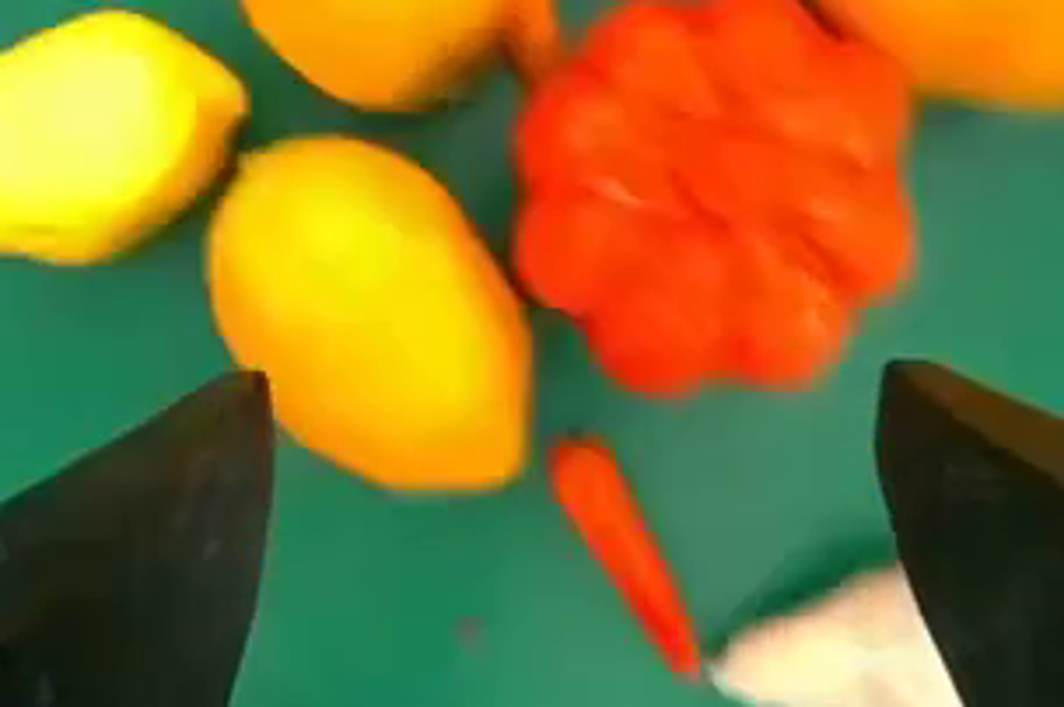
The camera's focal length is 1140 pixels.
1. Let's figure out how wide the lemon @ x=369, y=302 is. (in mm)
Approx. 62 millimetres
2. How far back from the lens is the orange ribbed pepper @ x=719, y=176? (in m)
Approx. 0.209 metres
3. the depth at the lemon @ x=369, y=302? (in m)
Approx. 0.216 metres
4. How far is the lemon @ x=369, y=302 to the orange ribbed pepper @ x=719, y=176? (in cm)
Approx. 6.9 centimetres
